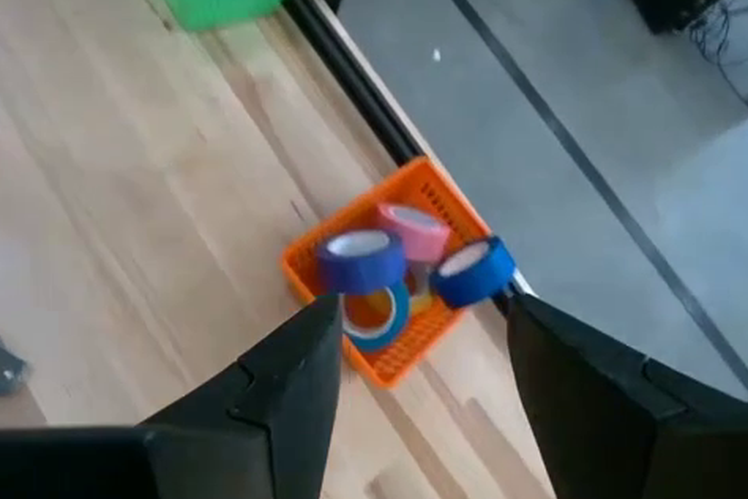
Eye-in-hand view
fingertip advance needed to reach the orange bin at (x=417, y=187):
12.2 inches
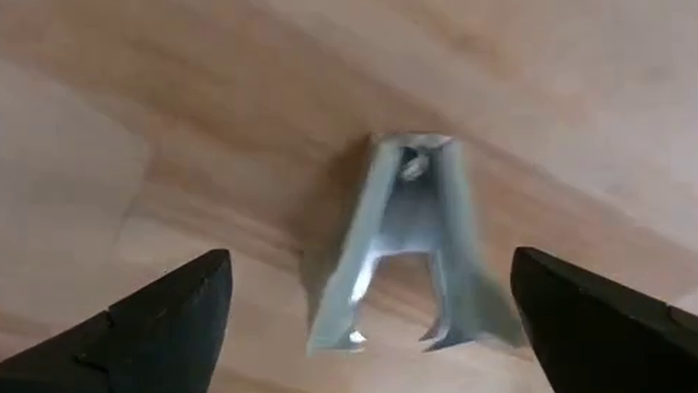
fingertip advance needed to reach the silver stapler remover:
0.3 inches
